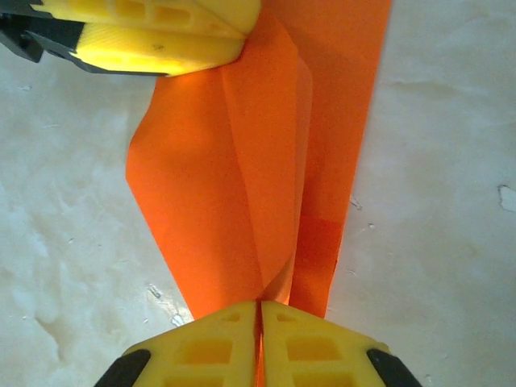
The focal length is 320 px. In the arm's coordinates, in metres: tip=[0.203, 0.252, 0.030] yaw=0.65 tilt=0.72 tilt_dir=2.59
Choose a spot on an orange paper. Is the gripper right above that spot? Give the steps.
Orange paper: at (243, 157)
Where the gripper would land: (278, 307)
Offset right in the picture ≈ -0.012 m
Offset up in the picture ≈ 0.057 m
Picture right, in the arm's axes = (cos(yaw), sin(yaw)) = (cos(0.65), sin(0.65)) = (0.796, 0.605)
Picture up, in the arm's axes = (-sin(yaw), cos(yaw)) = (-0.605, 0.796)
Move = offset right · picture right + offset up · picture up = -0.012 · (0.796, 0.605) + 0.057 · (-0.605, 0.796) = (-0.044, 0.038) m
Target = tip + move = (0.203, 0.252) + (-0.044, 0.038) = (0.159, 0.290) m
Distance to move = √((-0.044)² + 0.038²) = 0.058 m
Lined up (within 0.02 m)? 0.058 ≥ 0.02, so no
